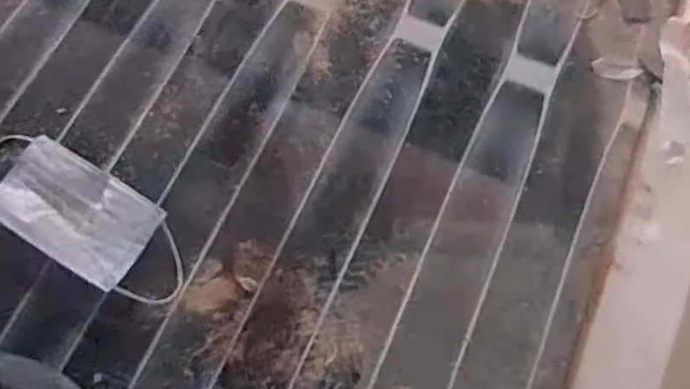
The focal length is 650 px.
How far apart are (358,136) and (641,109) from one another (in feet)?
1.020

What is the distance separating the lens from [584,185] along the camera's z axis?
65.6 cm

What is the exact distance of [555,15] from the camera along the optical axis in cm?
72.1

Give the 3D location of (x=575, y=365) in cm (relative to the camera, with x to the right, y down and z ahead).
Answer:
(21.4, 15.8, 60.2)

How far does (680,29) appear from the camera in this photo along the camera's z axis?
721mm

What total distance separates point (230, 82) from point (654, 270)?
0.485 metres

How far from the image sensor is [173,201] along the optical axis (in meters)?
0.665

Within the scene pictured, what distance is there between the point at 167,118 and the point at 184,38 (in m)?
0.103

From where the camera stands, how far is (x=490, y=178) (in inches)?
26.24

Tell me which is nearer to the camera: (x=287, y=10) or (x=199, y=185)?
(x=199, y=185)

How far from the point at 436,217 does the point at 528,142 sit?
0.425ft

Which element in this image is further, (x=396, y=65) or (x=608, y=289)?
(x=396, y=65)

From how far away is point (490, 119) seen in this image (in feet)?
2.270

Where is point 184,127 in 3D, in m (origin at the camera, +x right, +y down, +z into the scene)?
(-0.171, -0.072, 0.705)

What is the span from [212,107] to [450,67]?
0.266 m

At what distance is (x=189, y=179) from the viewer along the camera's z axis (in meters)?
0.677

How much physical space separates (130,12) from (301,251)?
1.172 feet

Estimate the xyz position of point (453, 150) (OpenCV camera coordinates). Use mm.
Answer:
(116, -47, 683)

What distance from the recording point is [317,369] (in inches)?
24.17

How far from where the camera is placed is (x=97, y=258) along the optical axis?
646 millimetres

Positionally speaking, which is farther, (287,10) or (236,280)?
(287,10)
